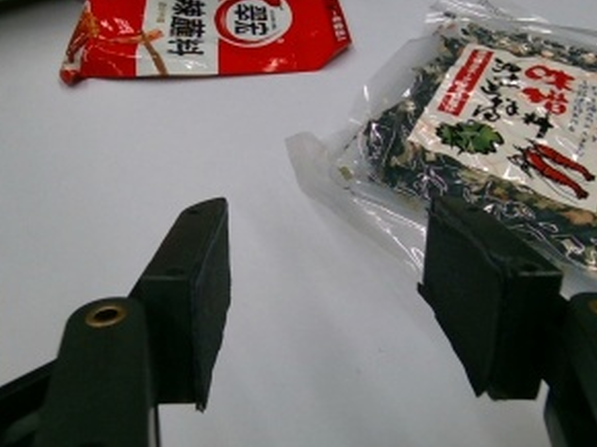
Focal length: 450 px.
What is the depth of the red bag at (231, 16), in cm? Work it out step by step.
True span ~ 20.3 cm
Endpoints: (76, 26), (341, 10)
Span in pixels = sqrt((341 - 76)**2 + (26 - 10)**2) = 265 px
Distance = focal length * true span / span in pixels = 450 * 20.3 / 265 = 34.5 cm
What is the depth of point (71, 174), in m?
0.267
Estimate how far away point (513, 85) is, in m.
0.279
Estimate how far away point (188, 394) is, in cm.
7.4
